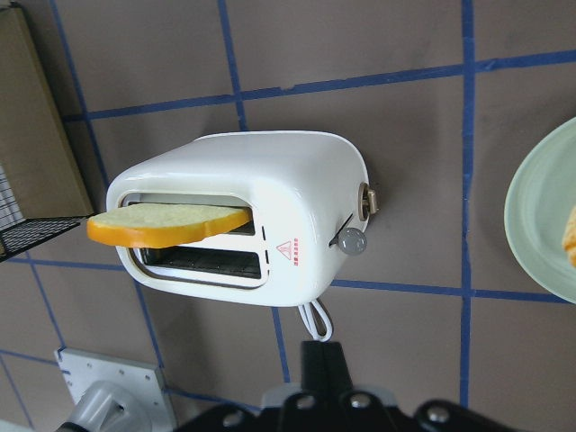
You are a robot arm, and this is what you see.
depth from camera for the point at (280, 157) 36.6 cm
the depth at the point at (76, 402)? 85.9 cm
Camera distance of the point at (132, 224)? 29.6 cm
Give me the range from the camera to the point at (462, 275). 46.3 cm
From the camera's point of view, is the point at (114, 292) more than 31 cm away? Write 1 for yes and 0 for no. 1
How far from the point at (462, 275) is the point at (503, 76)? 21.1 cm
